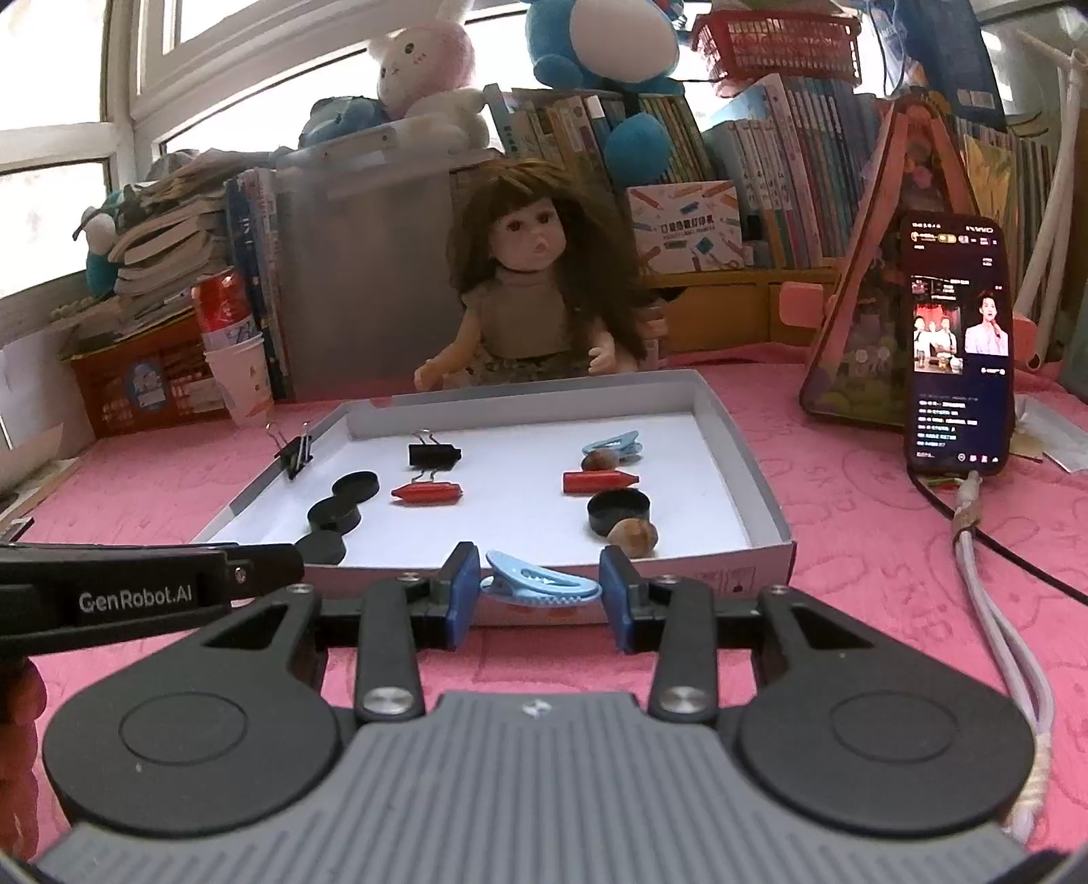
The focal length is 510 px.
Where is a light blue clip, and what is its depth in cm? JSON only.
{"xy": [519, 581], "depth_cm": 12.0}
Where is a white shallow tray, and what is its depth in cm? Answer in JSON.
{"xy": [715, 514], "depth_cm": 26.4}
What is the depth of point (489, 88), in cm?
47.7
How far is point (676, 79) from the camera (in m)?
0.512
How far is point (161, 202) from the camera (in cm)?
48.2
